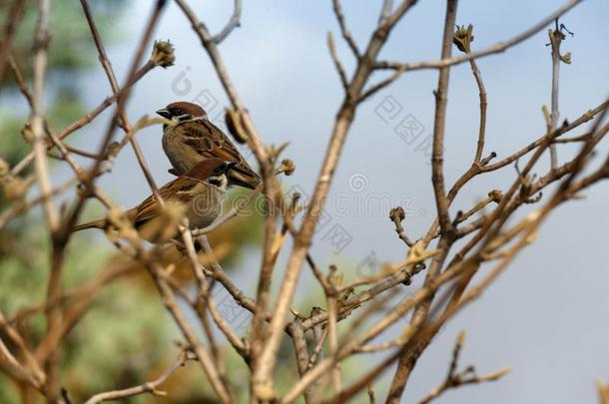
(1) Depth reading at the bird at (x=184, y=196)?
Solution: The camera sees the bird at (x=184, y=196) at a depth of 38.5 inches.
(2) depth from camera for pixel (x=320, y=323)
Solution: Along the camera's viewing axis, pixel (x=320, y=323) is 27.2 inches out.
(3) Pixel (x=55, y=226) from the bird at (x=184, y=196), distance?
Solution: The estimated distance from the bird at (x=184, y=196) to pixel (x=55, y=226) is 17.1 inches.
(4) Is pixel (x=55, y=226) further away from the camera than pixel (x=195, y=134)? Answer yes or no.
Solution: no
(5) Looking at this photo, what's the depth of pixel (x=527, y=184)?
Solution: In this image, the depth of pixel (x=527, y=184) is roughly 24.4 inches.
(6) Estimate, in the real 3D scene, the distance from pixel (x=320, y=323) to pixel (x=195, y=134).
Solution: Between pixel (x=320, y=323) and pixel (x=195, y=134), the distance is 17.6 inches.
